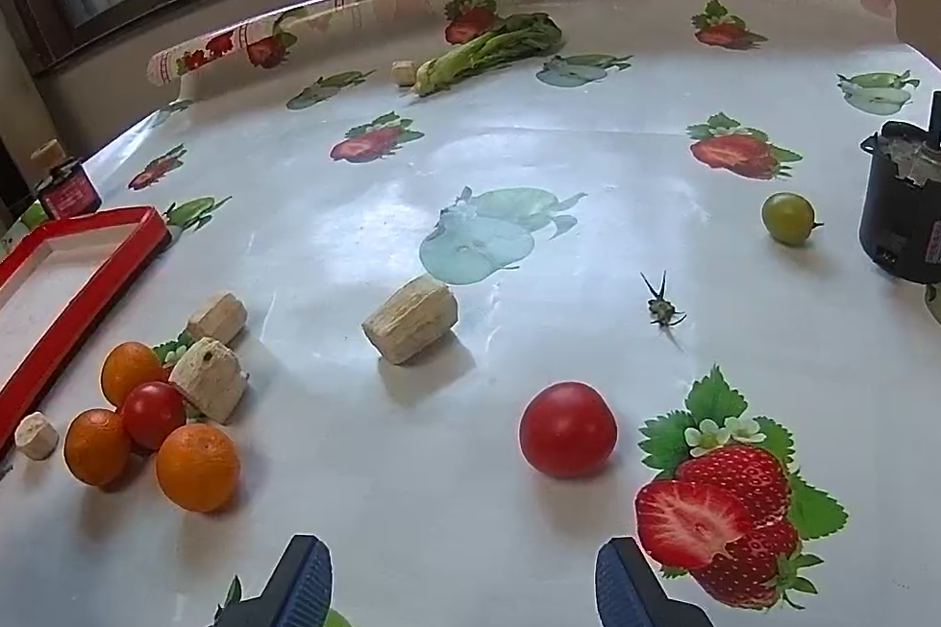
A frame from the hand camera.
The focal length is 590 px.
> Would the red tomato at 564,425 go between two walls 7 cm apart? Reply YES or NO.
YES
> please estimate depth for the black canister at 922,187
About 19.3 cm
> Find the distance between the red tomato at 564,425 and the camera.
About 19.2 cm
